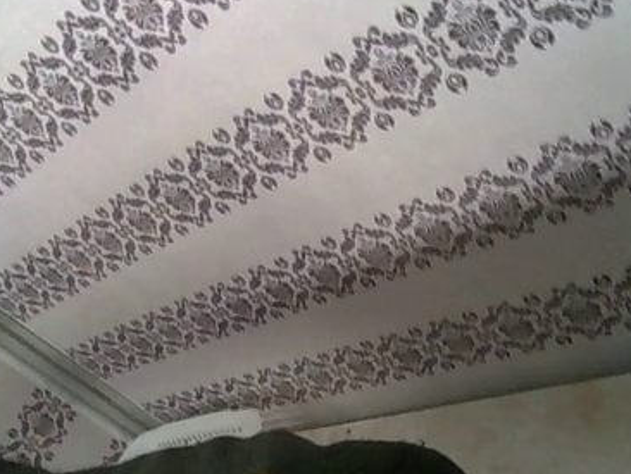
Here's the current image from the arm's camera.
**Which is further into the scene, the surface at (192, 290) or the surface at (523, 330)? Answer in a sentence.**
The surface at (192, 290) is more distant.

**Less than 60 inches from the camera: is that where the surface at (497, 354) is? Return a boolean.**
true

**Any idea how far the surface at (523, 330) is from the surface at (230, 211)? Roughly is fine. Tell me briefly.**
Around 11 inches.

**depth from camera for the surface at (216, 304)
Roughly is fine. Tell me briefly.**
About 28 inches from the camera.

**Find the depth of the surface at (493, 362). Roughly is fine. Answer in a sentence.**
The depth is 26 inches.

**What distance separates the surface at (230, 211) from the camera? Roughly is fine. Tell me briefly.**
Maybe 24 inches.

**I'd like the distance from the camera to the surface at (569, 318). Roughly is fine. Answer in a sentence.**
The camera is 23 inches from the surface at (569, 318).

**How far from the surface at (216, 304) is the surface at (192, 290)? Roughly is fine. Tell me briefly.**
Around 1 inch, point to point.

